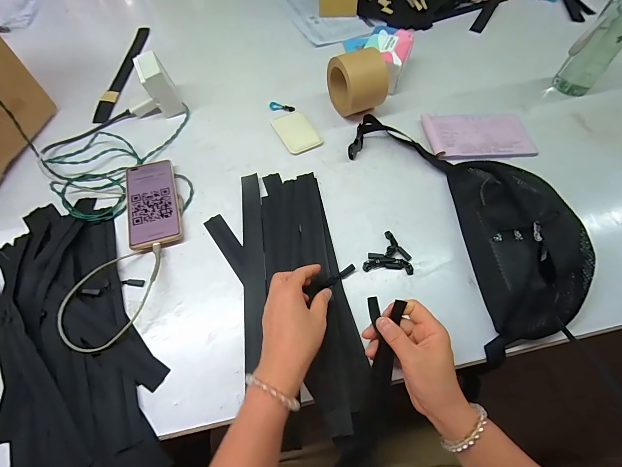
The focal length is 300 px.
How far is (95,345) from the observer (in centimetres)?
37.5

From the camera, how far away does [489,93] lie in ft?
2.246

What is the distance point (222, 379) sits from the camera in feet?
1.232

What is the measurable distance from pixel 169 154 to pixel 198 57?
29.6 centimetres

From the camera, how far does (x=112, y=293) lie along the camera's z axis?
42.2 cm

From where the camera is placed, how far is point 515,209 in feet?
1.363

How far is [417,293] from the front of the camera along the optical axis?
0.430 meters

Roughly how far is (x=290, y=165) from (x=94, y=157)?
13.66 inches

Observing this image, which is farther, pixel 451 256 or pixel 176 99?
pixel 176 99

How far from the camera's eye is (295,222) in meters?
0.483

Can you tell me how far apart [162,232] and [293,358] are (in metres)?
0.287

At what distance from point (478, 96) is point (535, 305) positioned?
0.530 m

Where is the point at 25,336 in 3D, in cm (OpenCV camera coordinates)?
(-34.5, 12.5, 36.6)

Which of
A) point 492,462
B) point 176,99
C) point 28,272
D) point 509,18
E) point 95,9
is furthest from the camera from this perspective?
point 95,9

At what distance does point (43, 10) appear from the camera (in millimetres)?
813

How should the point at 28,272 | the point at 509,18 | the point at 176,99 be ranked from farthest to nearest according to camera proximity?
1. the point at 509,18
2. the point at 176,99
3. the point at 28,272

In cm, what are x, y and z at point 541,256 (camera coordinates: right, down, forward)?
(29.6, 2.9, 39.0)

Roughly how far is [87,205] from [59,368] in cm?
26.4

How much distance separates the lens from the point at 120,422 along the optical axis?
0.343m

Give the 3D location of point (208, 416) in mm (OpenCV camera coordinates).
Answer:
(-120, 215, 356)

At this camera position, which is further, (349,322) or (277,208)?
(277,208)

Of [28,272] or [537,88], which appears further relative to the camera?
[537,88]

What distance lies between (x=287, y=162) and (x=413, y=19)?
55.2 cm
